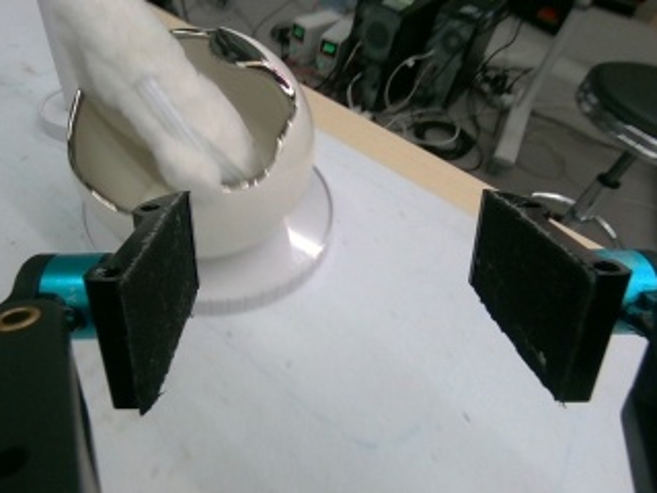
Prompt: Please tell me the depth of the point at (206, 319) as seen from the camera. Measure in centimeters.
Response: 25.6 cm

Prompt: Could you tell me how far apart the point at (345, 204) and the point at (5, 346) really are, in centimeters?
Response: 29.1 cm

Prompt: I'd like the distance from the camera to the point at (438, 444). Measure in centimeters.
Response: 23.6 cm

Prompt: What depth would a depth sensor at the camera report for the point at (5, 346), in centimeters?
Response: 6.0 cm

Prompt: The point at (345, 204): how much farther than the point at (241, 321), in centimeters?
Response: 8.1 cm

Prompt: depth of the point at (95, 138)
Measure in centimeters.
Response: 24.7 cm

